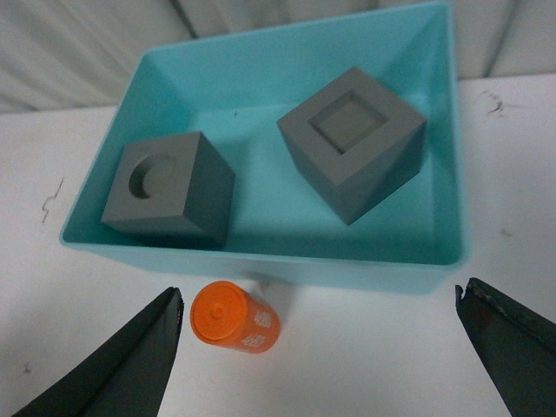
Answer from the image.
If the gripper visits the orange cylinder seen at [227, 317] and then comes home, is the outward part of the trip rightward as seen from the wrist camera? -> No.
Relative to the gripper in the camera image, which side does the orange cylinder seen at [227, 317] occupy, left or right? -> Left.
